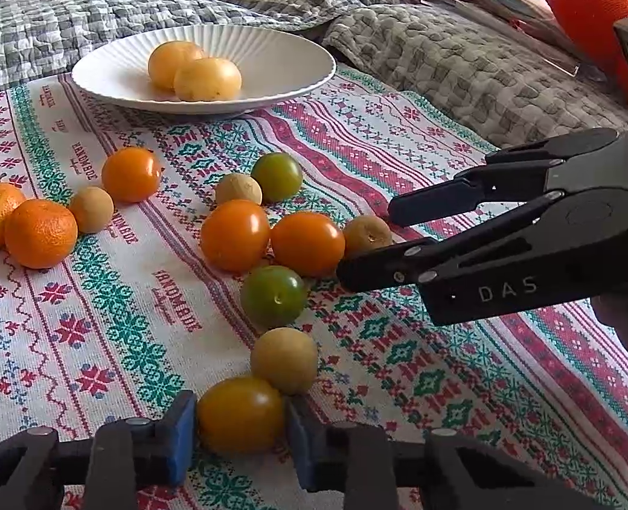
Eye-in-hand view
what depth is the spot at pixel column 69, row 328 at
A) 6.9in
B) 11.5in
A) 6.9in
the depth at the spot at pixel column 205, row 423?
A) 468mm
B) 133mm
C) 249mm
B) 133mm
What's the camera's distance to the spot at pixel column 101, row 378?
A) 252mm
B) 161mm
B) 161mm
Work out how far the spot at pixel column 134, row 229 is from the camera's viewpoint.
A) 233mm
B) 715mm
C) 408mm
A) 233mm
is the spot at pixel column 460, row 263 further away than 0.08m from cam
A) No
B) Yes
B) Yes
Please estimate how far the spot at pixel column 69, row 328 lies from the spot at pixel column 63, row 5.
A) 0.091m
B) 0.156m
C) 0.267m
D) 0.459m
D) 0.459m
